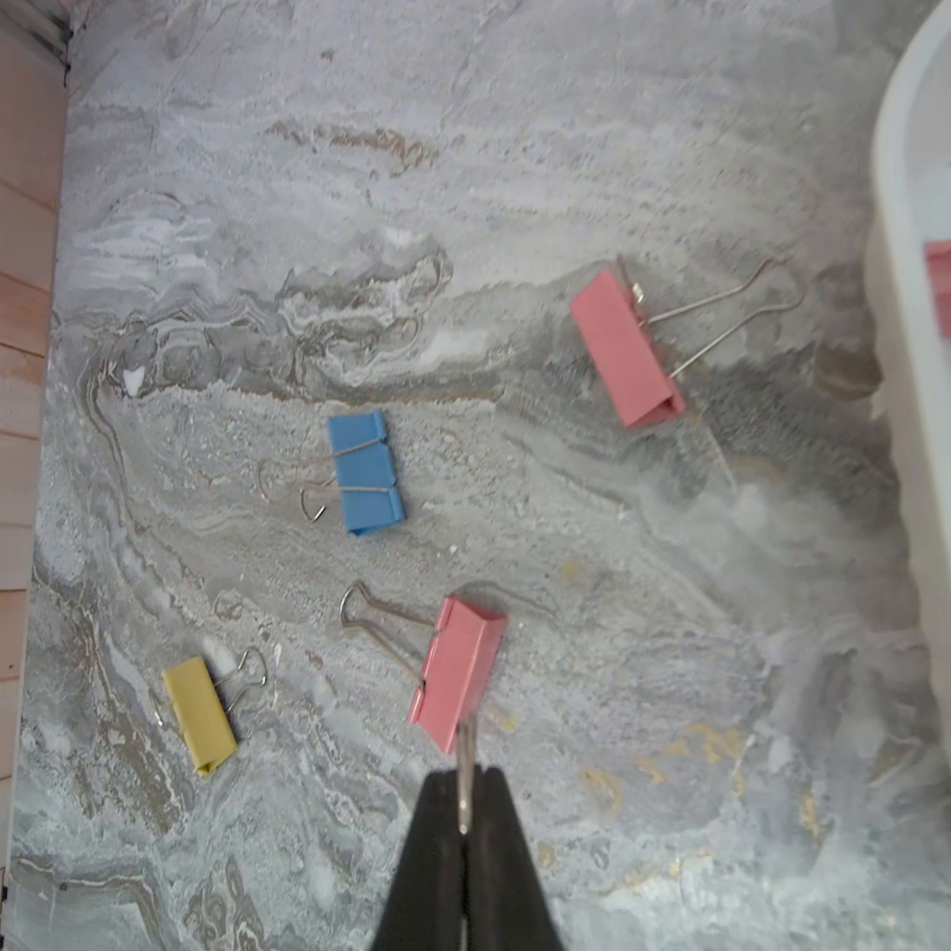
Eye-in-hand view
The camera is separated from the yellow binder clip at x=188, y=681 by 26.9 cm.
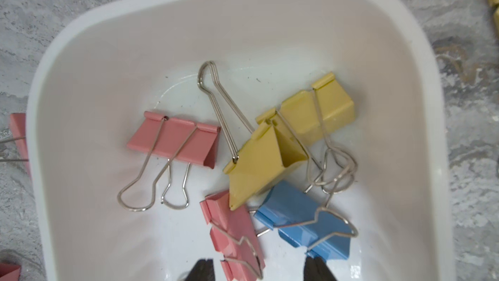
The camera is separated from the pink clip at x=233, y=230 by 13.9 cm.
